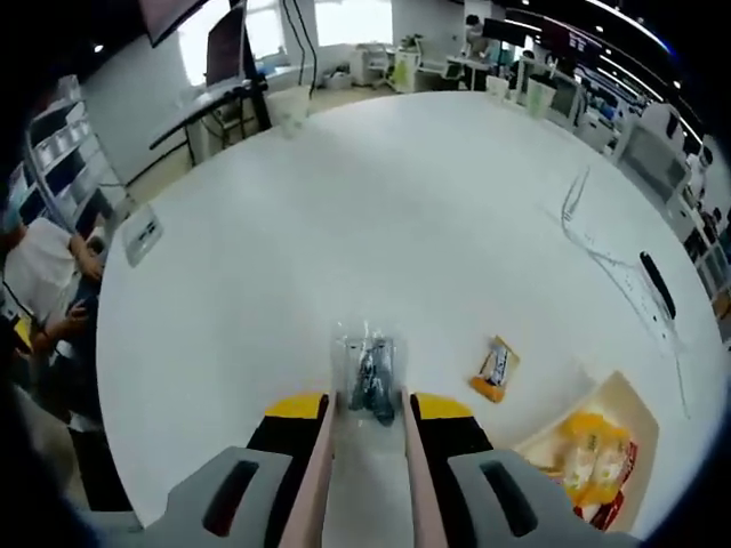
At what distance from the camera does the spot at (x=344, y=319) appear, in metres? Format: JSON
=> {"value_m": 0.166}
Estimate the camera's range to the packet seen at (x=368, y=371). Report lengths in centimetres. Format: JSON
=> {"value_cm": 13.5}
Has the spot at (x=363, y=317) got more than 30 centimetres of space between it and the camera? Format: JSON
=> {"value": false}
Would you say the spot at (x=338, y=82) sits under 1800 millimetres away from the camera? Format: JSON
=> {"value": false}
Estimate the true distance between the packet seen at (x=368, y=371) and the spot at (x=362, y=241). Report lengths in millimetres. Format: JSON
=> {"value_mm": 111}
